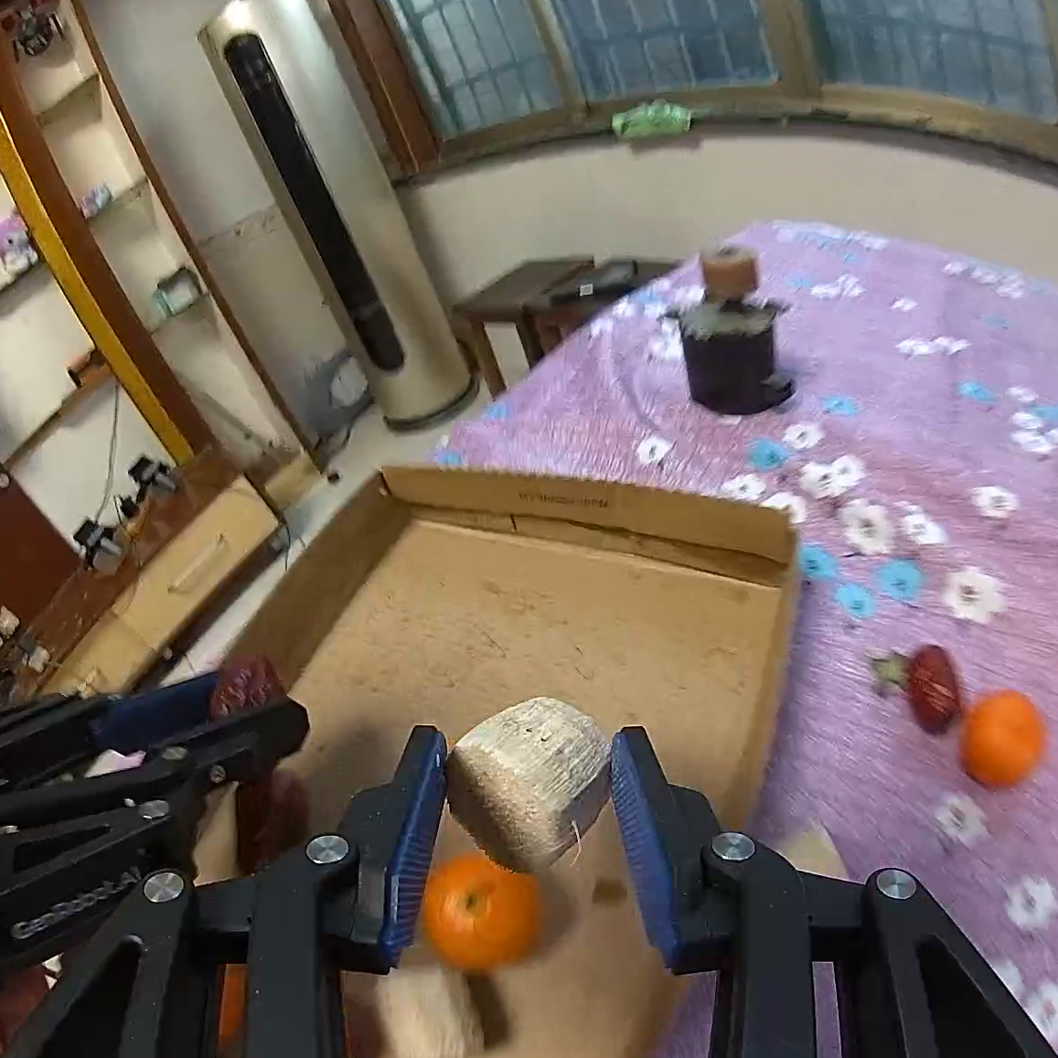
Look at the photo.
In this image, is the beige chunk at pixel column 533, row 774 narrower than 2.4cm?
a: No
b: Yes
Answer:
a
